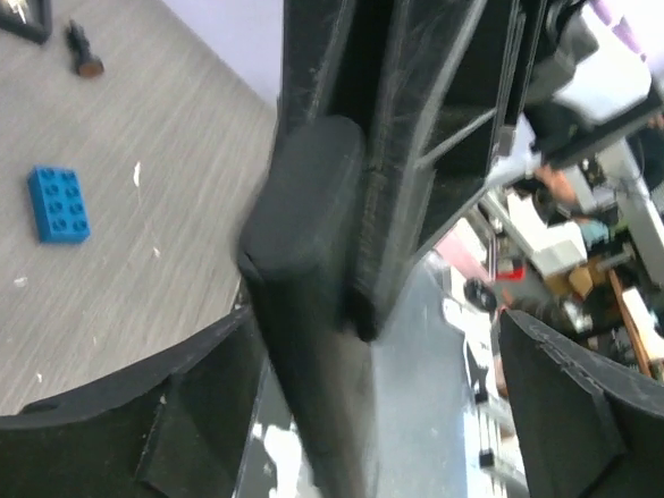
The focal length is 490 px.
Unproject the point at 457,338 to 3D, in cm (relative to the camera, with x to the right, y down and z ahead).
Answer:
(24.2, 17.1, 91.2)

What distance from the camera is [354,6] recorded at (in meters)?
0.102

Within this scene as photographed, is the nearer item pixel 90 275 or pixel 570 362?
pixel 570 362

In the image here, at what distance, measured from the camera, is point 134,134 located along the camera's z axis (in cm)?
55.5

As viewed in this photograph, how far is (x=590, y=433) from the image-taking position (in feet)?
0.251

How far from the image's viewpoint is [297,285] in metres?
0.068

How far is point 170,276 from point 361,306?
0.451 meters

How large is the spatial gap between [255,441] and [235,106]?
453 millimetres

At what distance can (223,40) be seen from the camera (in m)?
0.729

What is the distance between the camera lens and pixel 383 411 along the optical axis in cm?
66.0

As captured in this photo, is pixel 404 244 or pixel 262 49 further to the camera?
pixel 262 49

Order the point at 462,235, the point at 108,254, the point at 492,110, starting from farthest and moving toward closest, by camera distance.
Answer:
the point at 462,235
the point at 108,254
the point at 492,110

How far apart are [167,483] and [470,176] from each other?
0.109 metres

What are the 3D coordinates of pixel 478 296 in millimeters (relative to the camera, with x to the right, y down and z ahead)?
(302, 98, 976)

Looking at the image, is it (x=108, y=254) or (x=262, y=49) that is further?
(x=262, y=49)

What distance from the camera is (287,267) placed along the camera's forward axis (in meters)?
0.067

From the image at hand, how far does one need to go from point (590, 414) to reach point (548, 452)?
0.085ft

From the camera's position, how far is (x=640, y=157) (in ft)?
2.853

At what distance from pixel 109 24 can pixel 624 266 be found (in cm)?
436.7

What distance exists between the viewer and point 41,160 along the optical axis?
465mm

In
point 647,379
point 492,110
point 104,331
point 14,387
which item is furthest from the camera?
point 104,331

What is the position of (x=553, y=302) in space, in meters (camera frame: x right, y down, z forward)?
(1.628, 0.392, 3.425)

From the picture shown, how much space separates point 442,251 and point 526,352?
0.896m
